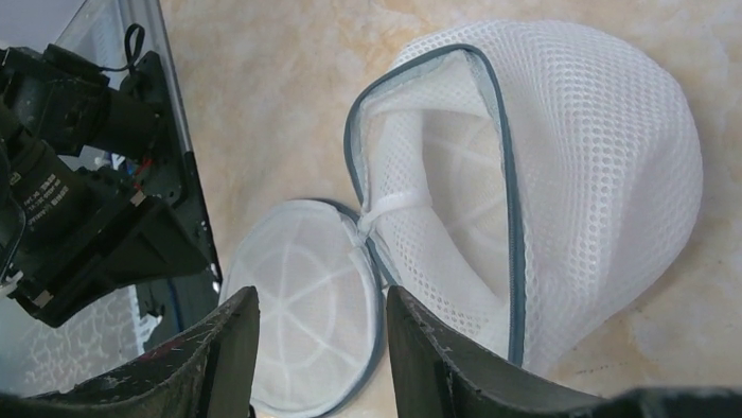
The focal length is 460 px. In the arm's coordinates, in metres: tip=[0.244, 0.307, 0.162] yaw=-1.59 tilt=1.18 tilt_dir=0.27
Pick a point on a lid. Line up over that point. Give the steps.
Lid: pixel (310, 303)
Spot straight below the gripper: (471, 314)
Gap right in the image: about -0.112 m
Gap up in the image: about 0.010 m
Image right, in the arm's axes = (cos(yaw), sin(yaw)) = (cos(-1.59), sin(-1.59)) = (-0.019, -1.000)
Image up, in the arm's axes = (-sin(yaw), cos(yaw)) = (1.000, -0.019)
Move = gap right * image right + gap up * image up = -0.112 * (-0.019, -1.000) + 0.010 * (1.000, -0.019) = (0.012, 0.112) m
Target = tip + move = (0.244, 0.307) + (0.012, 0.112) = (0.256, 0.419) m
Distance to move = sqrt(0.012^2 + 0.112^2) = 0.113 m
Lined up already (within 0.02 m)? 0.113 >= 0.02, so no
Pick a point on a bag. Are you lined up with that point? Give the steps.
Bag: pixel (564, 155)
Spot straight below the gripper: (471, 314)
Gap right in the image: about 0.066 m
Gap up in the image: about 0.061 m
Image right, in the arm's axes = (cos(yaw), sin(yaw)) = (cos(-1.59), sin(-1.59)) = (-0.019, -1.000)
Image up, in the arm's axes = (-sin(yaw), cos(yaw)) = (1.000, -0.019)
Move = gap right * image right + gap up * image up = 0.066 * (-0.019, -1.000) + 0.061 * (1.000, -0.019) = (0.060, -0.067) m
Target = tip + move = (0.244, 0.307) + (0.060, -0.067) = (0.304, 0.240) m
Distance to move = sqrt(0.060^2 + (-0.067)^2) = 0.090 m
Lined up (within 0.02 m)? 0.090 >= 0.02, so no
